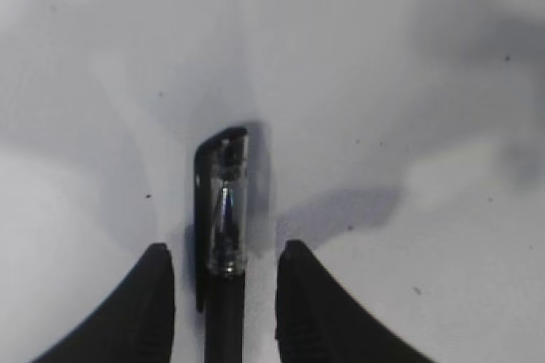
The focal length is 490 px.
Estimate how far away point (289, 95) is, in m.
0.12
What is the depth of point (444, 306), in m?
0.14
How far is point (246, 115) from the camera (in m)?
0.12
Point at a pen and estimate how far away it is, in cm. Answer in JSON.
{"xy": [222, 155], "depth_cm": 11.6}
